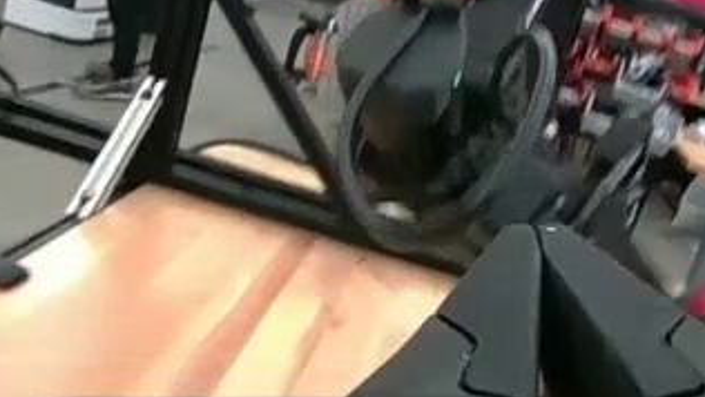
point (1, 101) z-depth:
80.7 cm
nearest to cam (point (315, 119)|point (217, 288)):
Point (217, 288)
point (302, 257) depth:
70.2 cm
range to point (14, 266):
56.7 cm
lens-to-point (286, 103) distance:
73.3 cm
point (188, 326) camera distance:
55.6 cm
